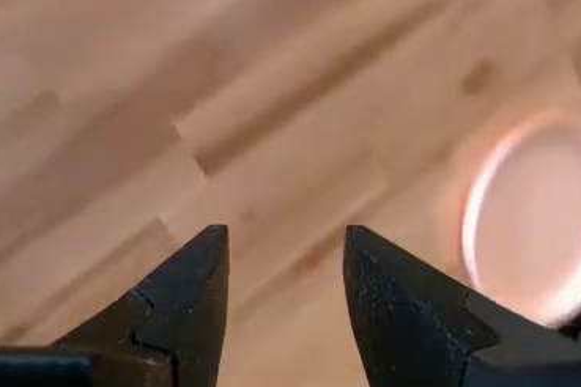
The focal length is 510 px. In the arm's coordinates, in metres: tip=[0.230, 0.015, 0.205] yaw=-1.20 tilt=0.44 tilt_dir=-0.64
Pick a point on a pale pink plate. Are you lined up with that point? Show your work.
Pale pink plate: at (547, 210)
Where the gripper would land: (133, 151)
Error right in the picture ≈ 0.362 m
Error up in the picture ≈ -0.068 m
Picture right, in the arm's axes = (cos(yaw), sin(yaw)) = (cos(-1.20), sin(-1.20)) = (0.362, -0.932)
Picture up, in the arm's axes = (-sin(yaw), cos(yaw)) = (0.932, 0.362)
Move = error right × picture right + error up × picture up = 0.362 × (0.362, -0.932) + (-0.068) × (0.932, 0.362) = (0.068, -0.362) m
Target = tip + move = (0.230, 0.015) + (0.068, -0.362) = (0.298, -0.347) m
Distance to move = √(0.068² + (-0.362)²) = 0.368 m
Lined up (within 0.02 m)? 0.368 ≥ 0.02, so no
